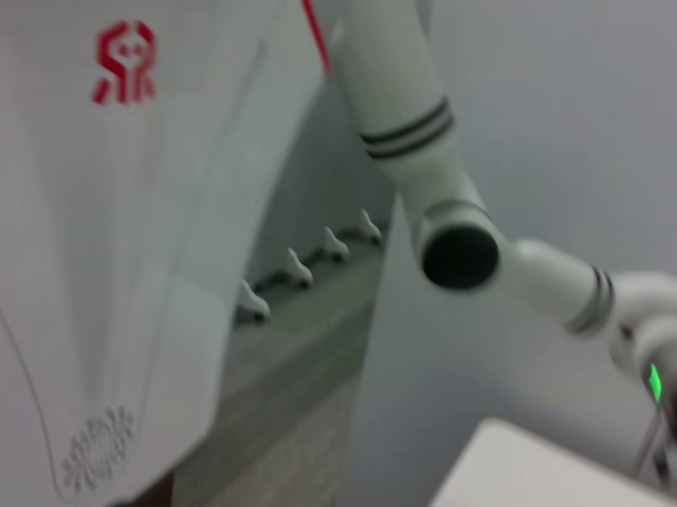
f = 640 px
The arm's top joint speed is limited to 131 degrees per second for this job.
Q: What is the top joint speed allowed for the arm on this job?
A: The top joint speed allowed is 131 degrees per second.
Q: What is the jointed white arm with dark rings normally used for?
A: It is a robot arm, normally used for moving and handling objects.
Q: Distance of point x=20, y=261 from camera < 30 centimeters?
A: Yes.
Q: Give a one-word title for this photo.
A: Robotics
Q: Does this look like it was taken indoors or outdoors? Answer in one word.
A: Indoors
